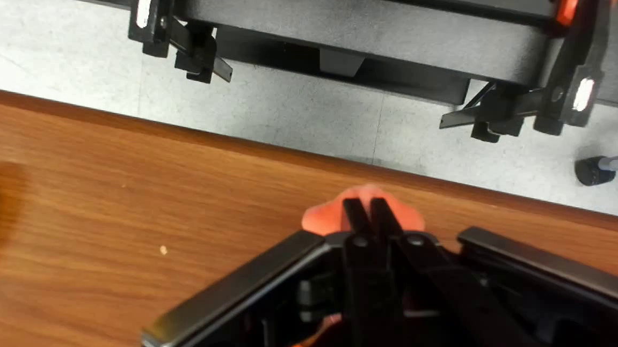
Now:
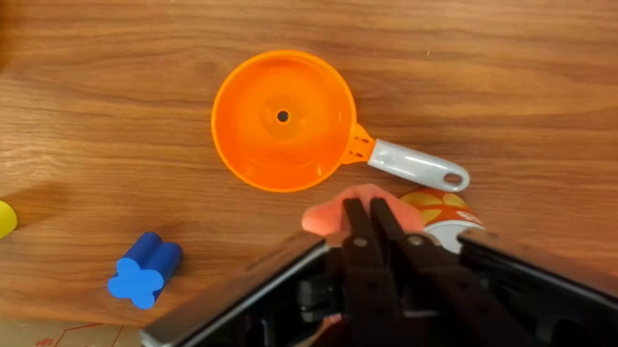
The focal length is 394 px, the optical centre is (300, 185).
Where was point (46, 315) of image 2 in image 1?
out of view
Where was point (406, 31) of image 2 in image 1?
hidden
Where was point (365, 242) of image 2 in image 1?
on the gripper
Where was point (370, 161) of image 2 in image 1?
out of view
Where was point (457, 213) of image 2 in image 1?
out of view
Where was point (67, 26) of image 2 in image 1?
[51, 257]
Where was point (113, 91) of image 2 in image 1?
[80, 323]
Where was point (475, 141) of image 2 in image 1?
out of view
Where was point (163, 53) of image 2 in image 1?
[140, 299]
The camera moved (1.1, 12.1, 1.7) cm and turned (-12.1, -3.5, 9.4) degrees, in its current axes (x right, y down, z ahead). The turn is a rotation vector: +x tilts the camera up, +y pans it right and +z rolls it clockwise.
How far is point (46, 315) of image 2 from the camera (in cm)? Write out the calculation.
Match in image 1: out of view, so can't triangulate
Depth ≈ 34.4 cm
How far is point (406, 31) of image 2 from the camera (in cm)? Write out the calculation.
Match in image 1: hidden, so can't triangulate
Depth ≈ 24.5 cm
